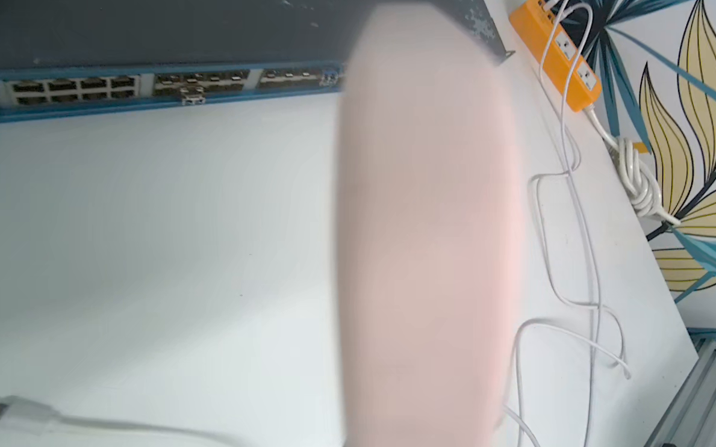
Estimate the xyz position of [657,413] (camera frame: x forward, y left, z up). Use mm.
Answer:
(447, -345, -205)

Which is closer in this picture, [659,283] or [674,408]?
[674,408]

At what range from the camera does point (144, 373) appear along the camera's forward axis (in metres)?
0.238

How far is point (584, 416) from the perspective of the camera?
390 millimetres

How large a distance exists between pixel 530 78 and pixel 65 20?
48.4cm

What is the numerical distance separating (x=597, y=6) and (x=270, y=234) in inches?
23.22

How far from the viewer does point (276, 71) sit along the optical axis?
0.293 metres

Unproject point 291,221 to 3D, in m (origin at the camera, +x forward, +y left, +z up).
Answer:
(0.299, 0.046, 0.002)

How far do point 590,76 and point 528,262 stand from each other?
29.5 centimetres

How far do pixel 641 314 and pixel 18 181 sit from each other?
0.606 metres

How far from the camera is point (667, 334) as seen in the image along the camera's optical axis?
50.1 cm

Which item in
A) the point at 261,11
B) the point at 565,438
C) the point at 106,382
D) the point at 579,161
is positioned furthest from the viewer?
the point at 579,161

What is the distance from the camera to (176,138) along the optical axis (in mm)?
277

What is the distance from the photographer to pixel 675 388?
0.479m

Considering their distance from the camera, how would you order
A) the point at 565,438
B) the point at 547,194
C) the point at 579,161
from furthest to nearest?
1. the point at 579,161
2. the point at 547,194
3. the point at 565,438

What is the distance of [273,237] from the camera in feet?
0.952

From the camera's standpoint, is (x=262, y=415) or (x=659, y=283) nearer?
(x=262, y=415)

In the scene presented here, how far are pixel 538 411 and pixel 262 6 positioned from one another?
0.390 meters

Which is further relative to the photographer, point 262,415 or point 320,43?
point 320,43

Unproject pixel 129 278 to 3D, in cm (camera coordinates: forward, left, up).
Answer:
(24.6, 12.9, -2.8)

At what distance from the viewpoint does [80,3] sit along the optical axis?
227 millimetres

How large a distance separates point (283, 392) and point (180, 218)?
121 mm

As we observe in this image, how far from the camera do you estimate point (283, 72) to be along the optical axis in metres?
0.295
